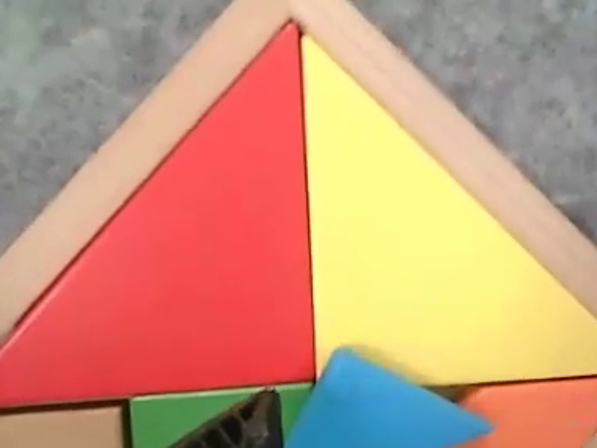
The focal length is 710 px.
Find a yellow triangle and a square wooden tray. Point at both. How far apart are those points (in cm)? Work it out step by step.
Yellow triangle: pixel (426, 242), depth ~ 13.9 cm
Square wooden tray: pixel (505, 200), depth ~ 14.1 cm
Offset in the image plane ~ 1.8 cm
Depth offset = 14.1 - 13.9 = 0.2 cm
Total distance = sqrt(offset in the image plane**2 + depth offset**2) = sqrt(1.8**2 + 0.2**2) = 1.8 cm
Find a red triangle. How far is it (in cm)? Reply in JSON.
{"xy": [184, 258], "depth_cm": 13.3}
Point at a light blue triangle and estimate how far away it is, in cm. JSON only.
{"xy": [363, 417], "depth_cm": 13.5}
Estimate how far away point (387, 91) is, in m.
0.136
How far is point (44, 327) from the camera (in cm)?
13.2
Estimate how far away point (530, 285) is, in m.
0.143
